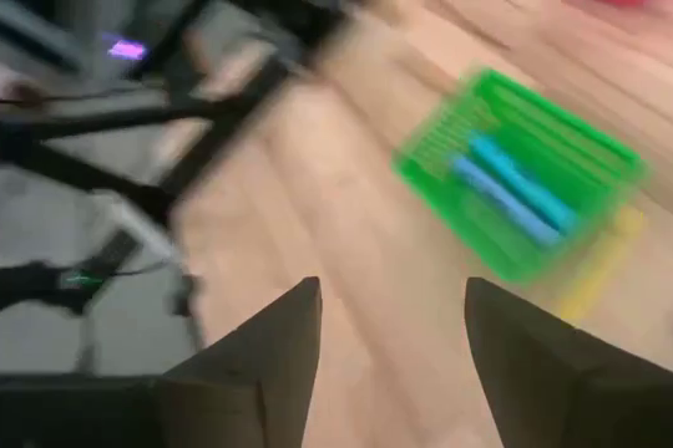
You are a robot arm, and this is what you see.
(1) Going by the picture, should the blue marker at (562,217) be shifted left or right to make it more off-centre?
Solution: right
(2) Which half of the photo should I crop off to keep the green tray at (581,163), right or left?
Solution: left
(3) After a horizontal flip (left swapped with right), which half of the image would the blue marker at (562,217) be in, right or left?
Solution: left
